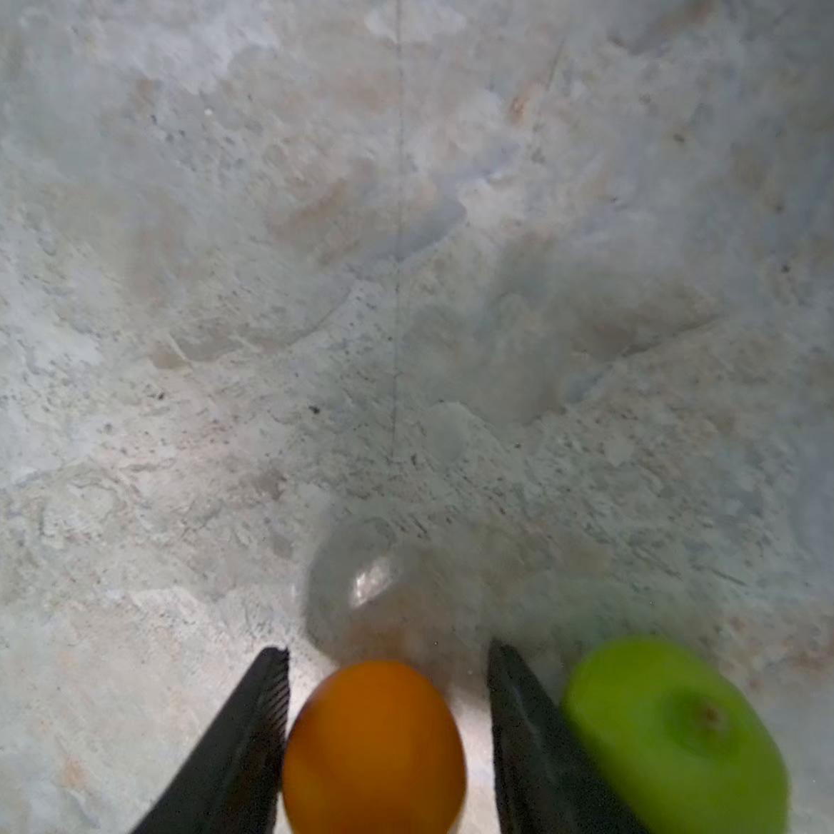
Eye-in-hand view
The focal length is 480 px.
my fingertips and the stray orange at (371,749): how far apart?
1.3 cm.
